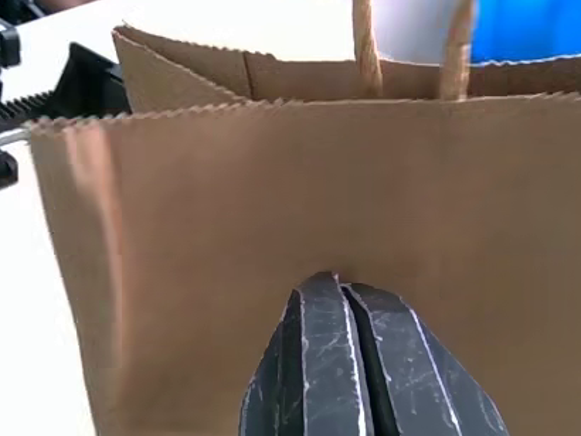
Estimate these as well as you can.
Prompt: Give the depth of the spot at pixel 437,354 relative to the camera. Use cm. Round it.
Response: 7cm

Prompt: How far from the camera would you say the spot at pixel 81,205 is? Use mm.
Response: 91mm

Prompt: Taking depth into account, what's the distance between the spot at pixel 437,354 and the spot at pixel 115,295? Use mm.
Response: 58mm

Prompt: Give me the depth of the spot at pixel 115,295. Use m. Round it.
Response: 0.10m

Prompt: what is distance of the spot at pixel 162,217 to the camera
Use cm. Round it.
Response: 10cm

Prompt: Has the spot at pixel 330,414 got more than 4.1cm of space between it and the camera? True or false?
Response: true

